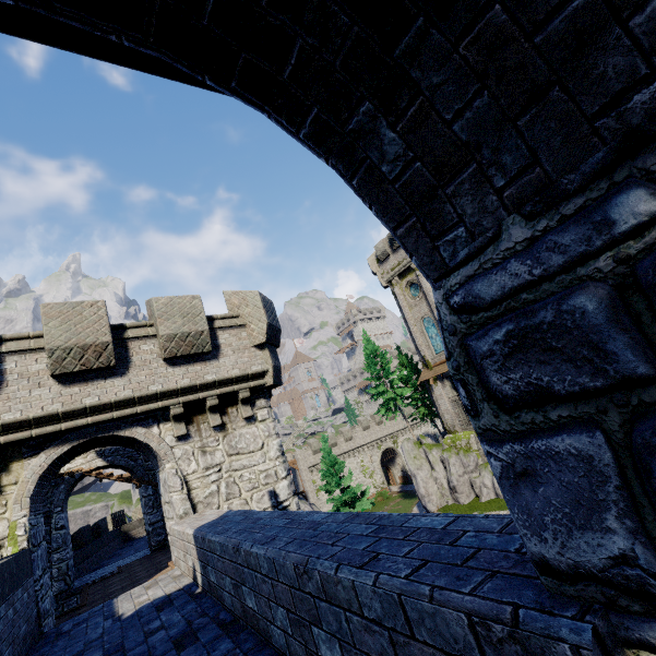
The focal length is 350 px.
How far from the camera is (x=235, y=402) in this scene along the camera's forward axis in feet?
36.1

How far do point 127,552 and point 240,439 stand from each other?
13.2 meters

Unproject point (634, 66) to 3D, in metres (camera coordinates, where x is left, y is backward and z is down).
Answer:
(-0.89, -1.03, -0.76)

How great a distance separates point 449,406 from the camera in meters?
32.9

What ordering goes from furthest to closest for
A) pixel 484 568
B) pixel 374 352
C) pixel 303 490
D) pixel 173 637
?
1. pixel 303 490
2. pixel 374 352
3. pixel 173 637
4. pixel 484 568

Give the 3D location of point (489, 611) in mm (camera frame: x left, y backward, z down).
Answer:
(-697, -1478, 1225)

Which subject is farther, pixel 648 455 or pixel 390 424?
pixel 390 424

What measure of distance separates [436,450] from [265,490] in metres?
27.1

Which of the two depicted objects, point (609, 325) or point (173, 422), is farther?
point (173, 422)

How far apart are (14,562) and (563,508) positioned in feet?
28.3

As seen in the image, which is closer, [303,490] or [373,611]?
[373,611]

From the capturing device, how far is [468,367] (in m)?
1.61

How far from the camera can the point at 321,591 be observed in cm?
262

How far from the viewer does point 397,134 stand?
1530mm

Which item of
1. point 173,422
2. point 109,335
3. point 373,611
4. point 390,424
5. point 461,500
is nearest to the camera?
point 373,611

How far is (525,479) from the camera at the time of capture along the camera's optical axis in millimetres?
1447

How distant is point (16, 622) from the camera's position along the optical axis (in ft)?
18.4

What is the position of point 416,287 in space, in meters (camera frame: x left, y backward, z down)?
(-8.87, -35.08, -4.03)

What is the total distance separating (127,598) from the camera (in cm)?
744

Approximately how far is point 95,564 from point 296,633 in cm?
1977

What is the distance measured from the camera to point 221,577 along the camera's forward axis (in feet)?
16.7

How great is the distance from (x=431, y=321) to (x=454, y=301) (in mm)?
33516

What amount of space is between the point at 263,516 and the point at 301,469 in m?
47.0
